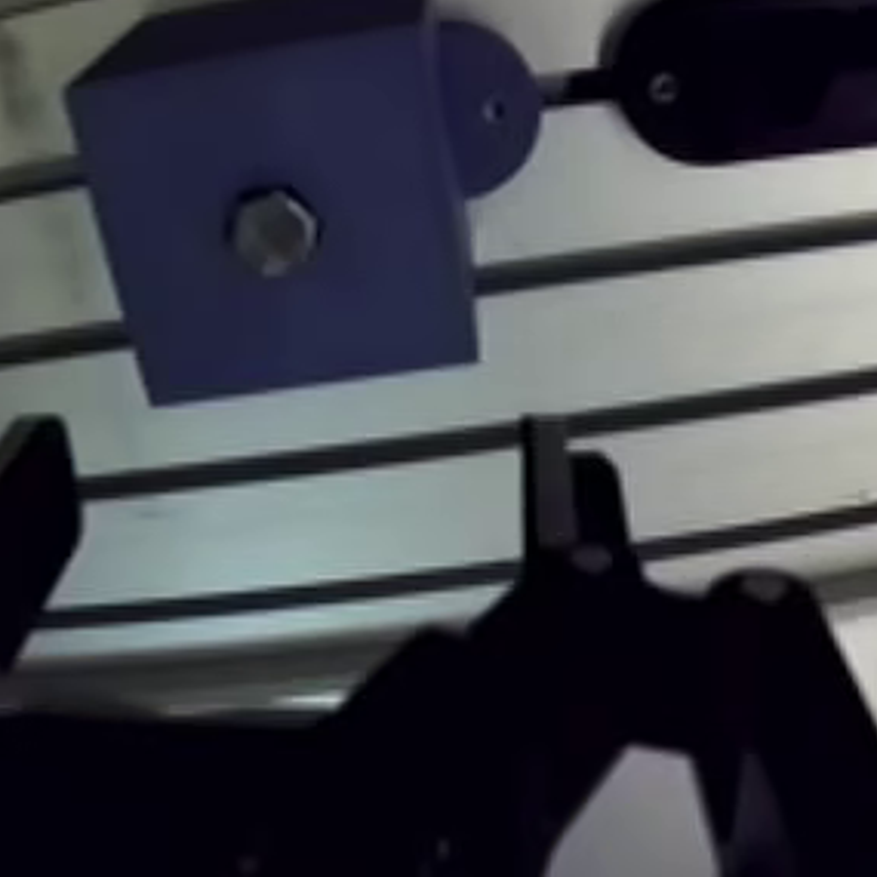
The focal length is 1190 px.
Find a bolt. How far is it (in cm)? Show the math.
Position in the image: (272, 232)
Edge pixels: (241, 201), (302, 262)
Size in pixels = √((302 - 241)² + (262 - 201)²) = 86 px
Real size ≈ 1.8 cm
Depth = focal length · real size / size in pixels = 1190 · 1.8 / 86 = 24.9 cm
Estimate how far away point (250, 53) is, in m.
0.222
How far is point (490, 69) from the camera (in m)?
0.286
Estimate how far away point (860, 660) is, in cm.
38.3
